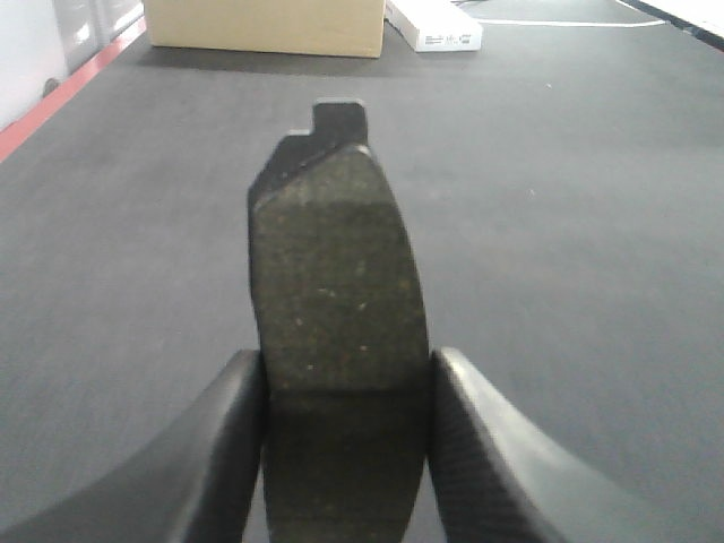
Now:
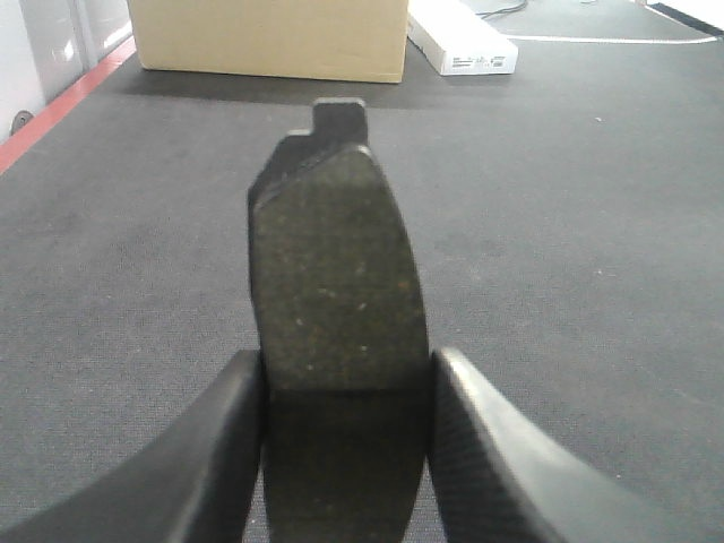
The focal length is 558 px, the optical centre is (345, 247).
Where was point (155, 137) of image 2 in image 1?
[167, 98]
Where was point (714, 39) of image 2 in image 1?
[661, 22]
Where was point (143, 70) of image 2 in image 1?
[152, 47]
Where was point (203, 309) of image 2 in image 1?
[218, 214]
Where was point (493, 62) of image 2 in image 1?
[461, 40]
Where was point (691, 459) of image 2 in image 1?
[581, 299]
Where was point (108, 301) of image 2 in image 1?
[143, 209]
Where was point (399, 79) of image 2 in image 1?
[378, 54]
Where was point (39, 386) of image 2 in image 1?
[98, 259]
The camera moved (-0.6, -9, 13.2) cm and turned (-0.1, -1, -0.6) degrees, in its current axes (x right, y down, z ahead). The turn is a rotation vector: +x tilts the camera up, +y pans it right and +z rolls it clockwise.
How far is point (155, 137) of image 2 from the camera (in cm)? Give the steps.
Same point in image 1: (167, 98)
Lens distortion: small
Without the rotation = (167, 98) rotated by (0.1, 1, 0.6) degrees = (179, 96)
Parallax in y = 96 − 137 = -41 px
Pixels from centre = 96 − 247 = -151 px
Depth = (focal length × move down − pixels from centre × move ahead) / parallax = (558 × (-9) − (-151) × 13.2) / (-41) = (-5022 − (-1993.2)) / (-41) = -3028.8 / (-41) = 73.9 cm
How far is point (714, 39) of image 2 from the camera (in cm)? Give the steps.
Same point in image 1: (661, 22)
Lens distortion: small
Without the rotation = (661, 22) rotated by (0.1, 1, 0.6) degrees = (677, 22)
Parallax in x = 677 − 714 = -37 px
Pixels from centre = 677 − 345 = 332 px
Depth = (focal length × move right − pixels from centre × move ahead) / parallax = (558 × (-0.6) − 332 × 13.2) / (-37) = (-334.8 − 4382.4) / (-37) = -4717.2 / (-37) = 127.5 cm
